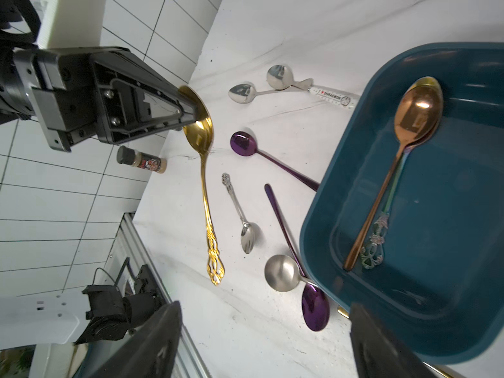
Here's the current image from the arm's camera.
Query: To keep a tool well away from the purple spoon near (314, 301), on which side of the small gold spoon near (199, 130) should it wait, left or right in the image?
Result: Left
Query: Pushing the purple spoon near (314, 301) in a straight line until it touches the small gold spoon near (199, 130): which way does the purple spoon near (314, 301) travel in the camera's view, right or left?
Result: Left
Query: Would an on-camera flash light the small gold spoon near (199, 130) more strongly than the purple spoon near (314, 301)?
Result: Yes
Query: Suppose the purple spoon near (314, 301) and the small gold spoon near (199, 130) were shifted, keeping their distances from the camera, so it looked straight through both. Which would be at the back, the purple spoon near (314, 301) or the small gold spoon near (199, 130)?
Result: The purple spoon
